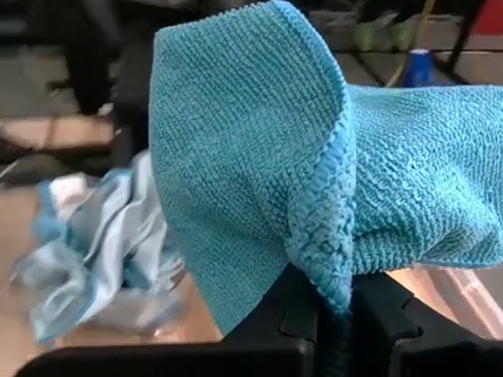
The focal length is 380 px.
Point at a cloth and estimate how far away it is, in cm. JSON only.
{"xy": [104, 268], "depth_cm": 39.4}
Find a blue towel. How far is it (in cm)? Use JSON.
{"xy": [341, 177], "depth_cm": 8.3}
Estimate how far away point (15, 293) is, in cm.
45.9
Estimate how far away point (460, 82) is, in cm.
299.3
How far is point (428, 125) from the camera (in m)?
0.10
